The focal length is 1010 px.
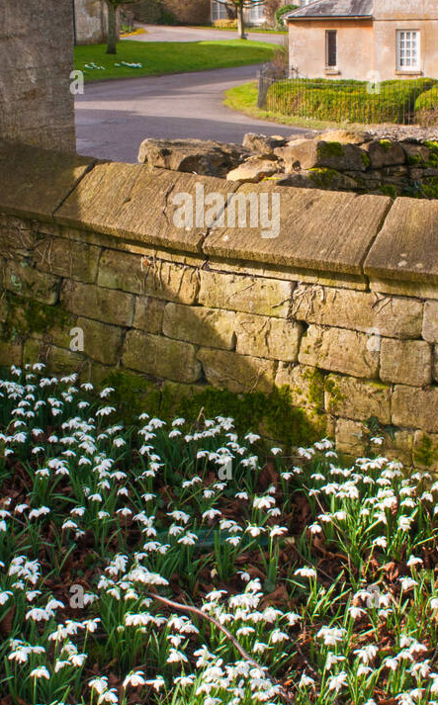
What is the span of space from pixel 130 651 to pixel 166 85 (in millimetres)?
33755

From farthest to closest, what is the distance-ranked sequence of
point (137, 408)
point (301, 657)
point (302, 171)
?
point (302, 171), point (137, 408), point (301, 657)

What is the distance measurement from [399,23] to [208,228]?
31.4 m

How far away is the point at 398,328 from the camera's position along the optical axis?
13.7ft

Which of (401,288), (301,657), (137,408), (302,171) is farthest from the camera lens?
(302,171)

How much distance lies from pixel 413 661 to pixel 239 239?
6.40 feet

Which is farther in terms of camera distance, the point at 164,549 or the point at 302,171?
the point at 302,171

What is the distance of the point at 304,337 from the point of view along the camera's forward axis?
175 inches

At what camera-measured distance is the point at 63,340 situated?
5431 mm

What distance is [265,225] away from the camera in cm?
447

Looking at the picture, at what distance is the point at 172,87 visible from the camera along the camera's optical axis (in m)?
34.9

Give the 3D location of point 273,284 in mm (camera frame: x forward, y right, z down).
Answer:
(4485, 243, -305)

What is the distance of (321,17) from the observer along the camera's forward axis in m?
34.6

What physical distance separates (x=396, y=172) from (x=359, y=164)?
1.80ft

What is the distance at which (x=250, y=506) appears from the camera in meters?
4.30

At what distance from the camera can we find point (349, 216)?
14.2 ft

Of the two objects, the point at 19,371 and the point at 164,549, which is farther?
the point at 19,371

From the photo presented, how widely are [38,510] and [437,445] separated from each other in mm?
1645

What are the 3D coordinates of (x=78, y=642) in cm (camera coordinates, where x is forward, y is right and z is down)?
(353, -48, 98)

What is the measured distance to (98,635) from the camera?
11.8 feet

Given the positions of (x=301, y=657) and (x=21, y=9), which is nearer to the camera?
(x=301, y=657)

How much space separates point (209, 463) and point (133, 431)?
522 millimetres

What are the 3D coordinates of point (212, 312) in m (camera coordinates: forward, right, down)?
(4.72, -0.03, -0.19)
